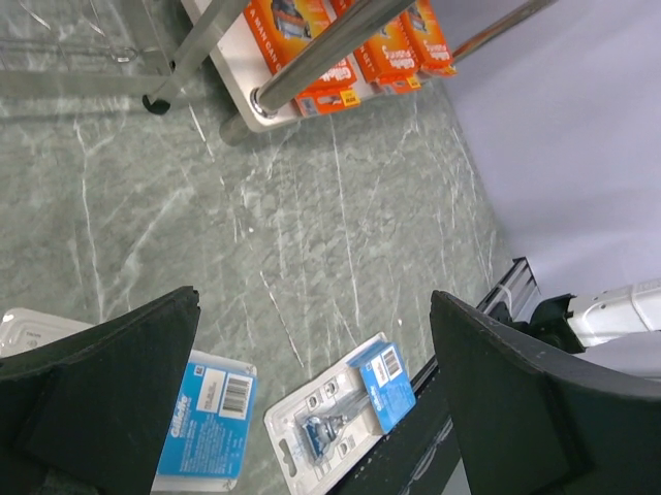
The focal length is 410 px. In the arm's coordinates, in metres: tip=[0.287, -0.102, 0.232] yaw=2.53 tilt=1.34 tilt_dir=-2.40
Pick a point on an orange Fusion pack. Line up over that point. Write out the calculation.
Orange Fusion pack: pixel (386, 59)
Going straight down, the gripper lands at: (128, 351)
Gap right in the image ≈ 0.211 m
Gap up in the image ≈ 0.369 m
Image right, in the arm's axes = (cos(yaw), sin(yaw)) = (cos(2.53), sin(2.53)) = (-0.819, 0.574)
Image up, in the arm's axes = (-sin(yaw), cos(yaw)) = (-0.574, -0.819)
Move = gap right × image right + gap up × image up = 0.211 × (-0.819, 0.574) + 0.369 × (-0.574, -0.819) = (-0.385, -0.181) m
New position = tip + move = (0.287, -0.102) + (-0.385, -0.181) = (-0.098, -0.283) m
Distance to move = √((-0.385)² + (-0.181)²) = 0.425 m
Lined up before the move (within 0.02 m)? 0.425 ≥ 0.02, so no
